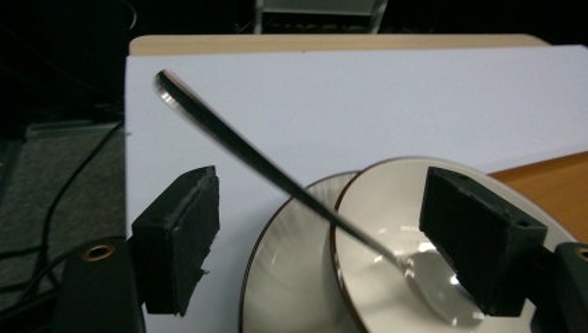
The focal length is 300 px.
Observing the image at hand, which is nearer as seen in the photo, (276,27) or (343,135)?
(343,135)

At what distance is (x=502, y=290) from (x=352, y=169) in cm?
18.2

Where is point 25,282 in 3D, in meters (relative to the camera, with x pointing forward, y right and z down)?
(0.747, -0.669, 0.292)

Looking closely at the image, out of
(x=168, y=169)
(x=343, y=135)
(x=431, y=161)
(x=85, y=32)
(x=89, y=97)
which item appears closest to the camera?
(x=431, y=161)

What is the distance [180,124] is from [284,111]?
95 mm

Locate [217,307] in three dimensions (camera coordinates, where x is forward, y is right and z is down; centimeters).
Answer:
(15.9, -4.0, 7.5)

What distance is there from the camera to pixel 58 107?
111.8 cm

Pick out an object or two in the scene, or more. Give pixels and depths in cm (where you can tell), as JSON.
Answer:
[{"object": "spoon", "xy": [278, 178]}, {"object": "bowl", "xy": [387, 201], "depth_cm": 15.5}]

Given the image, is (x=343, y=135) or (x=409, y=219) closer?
(x=409, y=219)

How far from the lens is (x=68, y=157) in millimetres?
1025

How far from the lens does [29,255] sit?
790 mm

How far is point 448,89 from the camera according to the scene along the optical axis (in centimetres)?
37.2

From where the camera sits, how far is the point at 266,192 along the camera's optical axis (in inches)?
8.56

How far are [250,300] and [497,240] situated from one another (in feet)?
0.335

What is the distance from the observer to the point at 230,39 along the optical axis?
422 mm

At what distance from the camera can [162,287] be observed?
0.223ft

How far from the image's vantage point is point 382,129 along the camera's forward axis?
0.956 ft

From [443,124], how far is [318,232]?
215mm
